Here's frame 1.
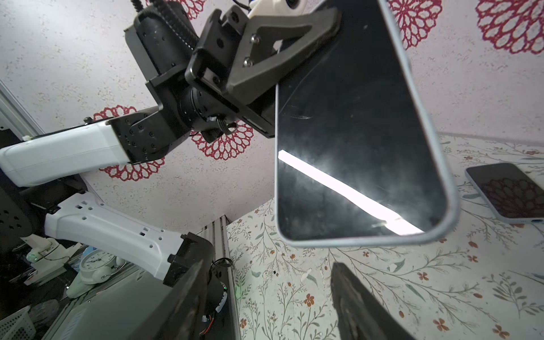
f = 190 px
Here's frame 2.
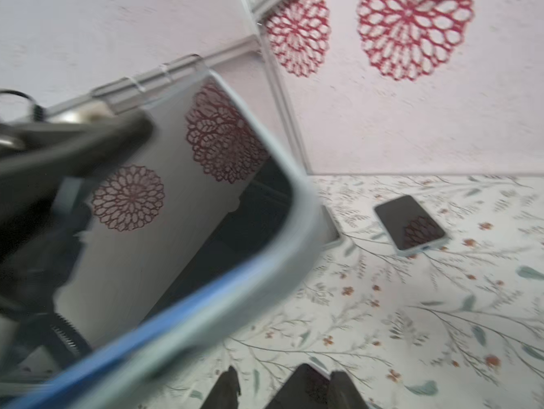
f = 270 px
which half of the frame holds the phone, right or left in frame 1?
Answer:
right
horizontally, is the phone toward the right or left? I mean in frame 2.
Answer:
right
